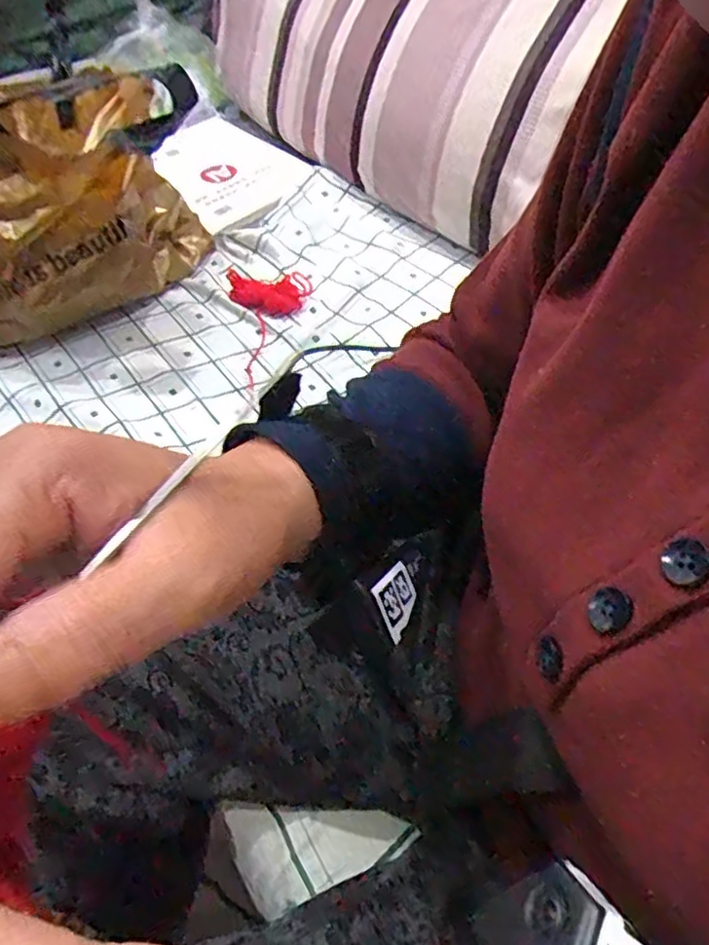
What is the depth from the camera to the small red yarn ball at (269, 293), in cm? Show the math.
Edge pixels: (228, 291), (309, 296)
Actual size across the view ≈ 8.0 cm
Size in pixels = √((309 - 228)² + (296 - 291)²) = 81 px
Focal length ≈ 670 px
Distance from the camera = focal length · actual size / size in pixels = 670 · 8.0 / 81 = 66.2 cm
